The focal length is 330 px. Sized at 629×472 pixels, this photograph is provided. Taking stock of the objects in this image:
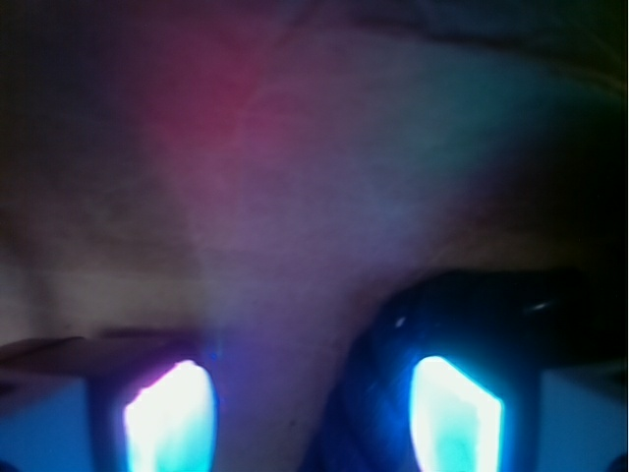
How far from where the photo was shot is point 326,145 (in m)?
0.088

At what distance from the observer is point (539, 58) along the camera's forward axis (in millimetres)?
82

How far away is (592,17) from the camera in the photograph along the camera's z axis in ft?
0.255

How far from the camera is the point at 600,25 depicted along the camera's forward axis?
0.078 m

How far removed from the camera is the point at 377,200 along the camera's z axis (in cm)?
8.9

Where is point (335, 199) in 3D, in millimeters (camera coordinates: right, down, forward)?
(10, -12, 90)

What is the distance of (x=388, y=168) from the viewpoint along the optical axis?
0.291ft

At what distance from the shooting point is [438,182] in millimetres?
89

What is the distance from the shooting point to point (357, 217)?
9.0 cm

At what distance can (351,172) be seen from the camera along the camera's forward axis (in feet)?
0.291

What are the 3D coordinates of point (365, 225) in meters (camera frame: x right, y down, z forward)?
(0.018, -0.004, 0.090)
